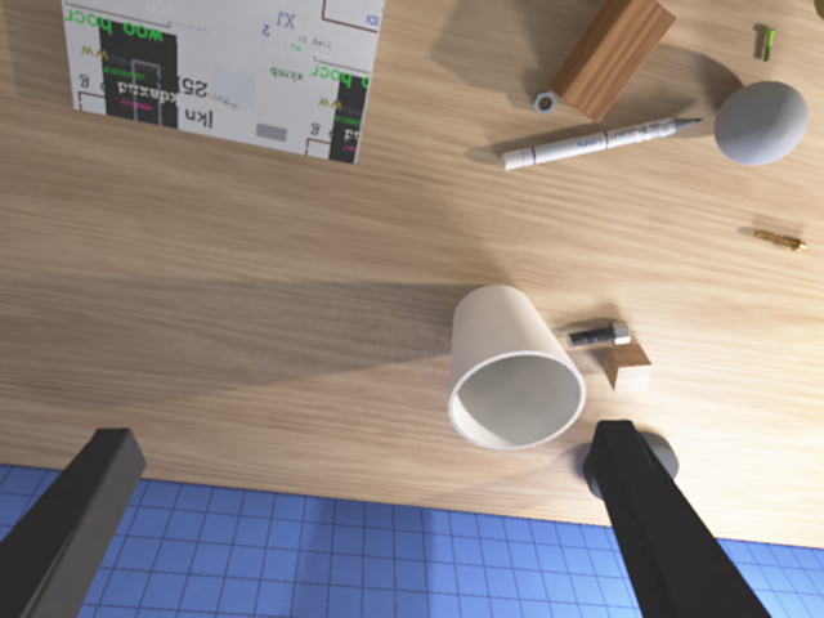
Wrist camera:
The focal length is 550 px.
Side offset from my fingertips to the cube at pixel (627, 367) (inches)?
7.3 inches to the right, approximately.
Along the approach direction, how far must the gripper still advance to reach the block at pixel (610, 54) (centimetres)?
Looks like 25.0 centimetres.
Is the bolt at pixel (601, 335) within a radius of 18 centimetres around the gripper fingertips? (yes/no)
No.
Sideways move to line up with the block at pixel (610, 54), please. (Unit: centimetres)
Roughly 12.2 centimetres to the right.
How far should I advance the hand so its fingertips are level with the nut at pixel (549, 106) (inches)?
I'd say 10.8 inches.
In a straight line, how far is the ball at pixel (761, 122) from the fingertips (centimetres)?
My estimate: 32.0 centimetres.
